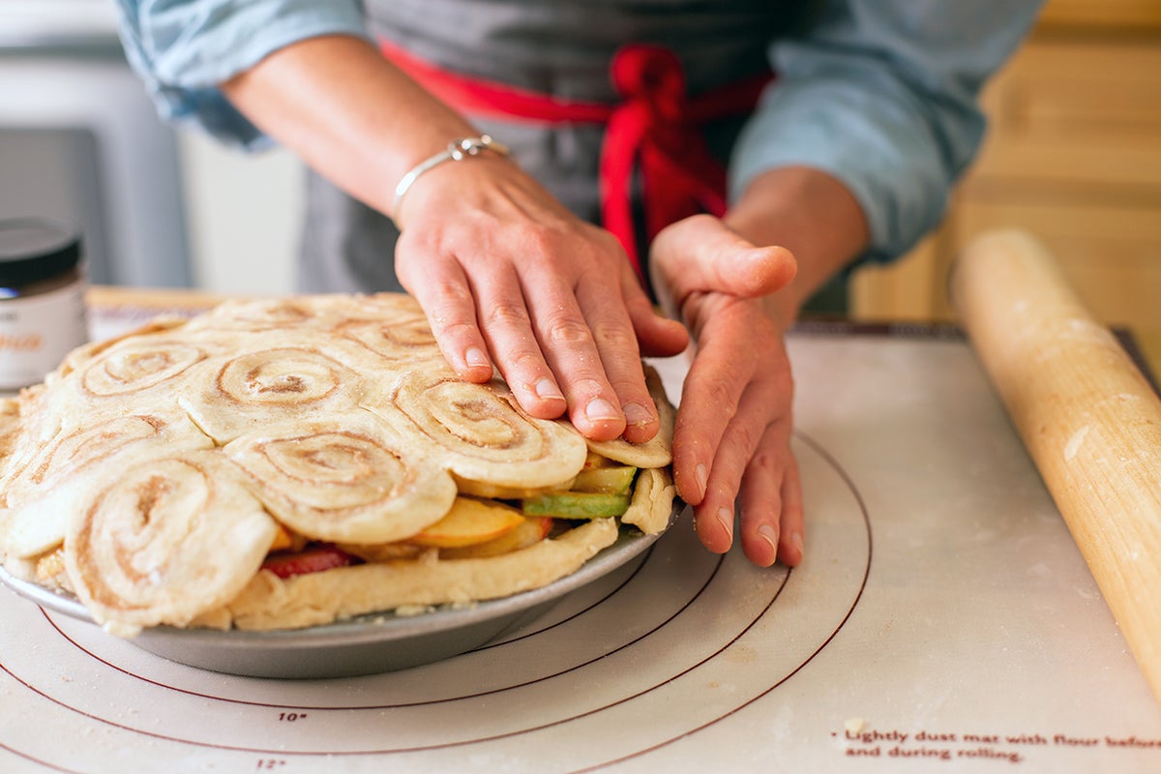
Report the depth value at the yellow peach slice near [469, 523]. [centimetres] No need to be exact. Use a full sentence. The distance between the lens and the yellow peach slice near [469, 523] is 57 cm.
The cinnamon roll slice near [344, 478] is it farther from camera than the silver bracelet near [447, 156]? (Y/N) N.
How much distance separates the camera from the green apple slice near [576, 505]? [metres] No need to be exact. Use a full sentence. In this image, the depth of the green apple slice near [576, 505] is roughly 0.59 m.
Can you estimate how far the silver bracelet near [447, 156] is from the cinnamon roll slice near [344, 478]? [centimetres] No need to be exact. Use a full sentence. The vector from the cinnamon roll slice near [344, 478] to the silver bracelet near [447, 156] has a length of 23 cm.
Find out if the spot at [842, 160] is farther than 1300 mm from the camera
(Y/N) N.
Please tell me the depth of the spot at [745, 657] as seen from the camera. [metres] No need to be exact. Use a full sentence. The spot at [745, 657] has a depth from the camera of 0.62 m.
